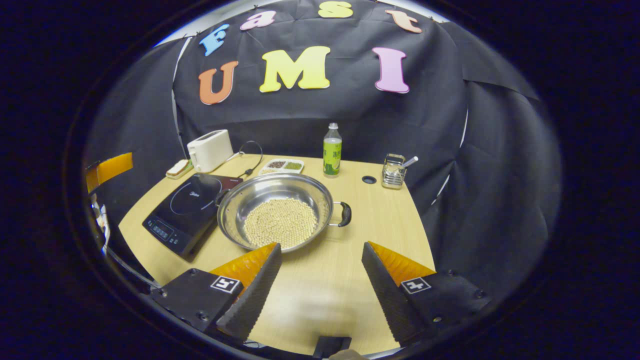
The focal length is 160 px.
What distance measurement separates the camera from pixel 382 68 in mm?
512

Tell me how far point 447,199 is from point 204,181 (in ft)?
3.931

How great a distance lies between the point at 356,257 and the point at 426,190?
809 mm

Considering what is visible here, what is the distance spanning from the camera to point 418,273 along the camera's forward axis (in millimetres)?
79

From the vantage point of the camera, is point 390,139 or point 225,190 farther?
point 390,139

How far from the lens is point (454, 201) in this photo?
26.15 inches

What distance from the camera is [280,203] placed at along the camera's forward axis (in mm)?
438

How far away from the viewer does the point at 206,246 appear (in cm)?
29.3

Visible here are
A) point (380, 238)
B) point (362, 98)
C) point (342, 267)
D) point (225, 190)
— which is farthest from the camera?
point (362, 98)

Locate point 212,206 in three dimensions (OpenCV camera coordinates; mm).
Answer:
(-298, 68, 357)

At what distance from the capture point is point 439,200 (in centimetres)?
82.1

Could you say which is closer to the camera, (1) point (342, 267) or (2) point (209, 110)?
(1) point (342, 267)

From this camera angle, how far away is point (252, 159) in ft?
2.290

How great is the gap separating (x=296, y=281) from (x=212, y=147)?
0.670 meters

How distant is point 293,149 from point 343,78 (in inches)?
19.09

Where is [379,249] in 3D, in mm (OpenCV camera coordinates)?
(50, 65, 123)

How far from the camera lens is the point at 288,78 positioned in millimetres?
608

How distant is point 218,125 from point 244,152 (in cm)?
26.3

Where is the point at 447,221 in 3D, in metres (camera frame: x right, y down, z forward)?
(0.736, 0.250, 0.702)

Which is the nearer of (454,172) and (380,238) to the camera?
(380,238)

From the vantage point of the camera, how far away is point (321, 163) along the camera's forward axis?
68.4 cm

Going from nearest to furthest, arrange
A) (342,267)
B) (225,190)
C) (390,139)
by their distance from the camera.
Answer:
(342,267), (225,190), (390,139)

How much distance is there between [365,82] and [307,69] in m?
0.285
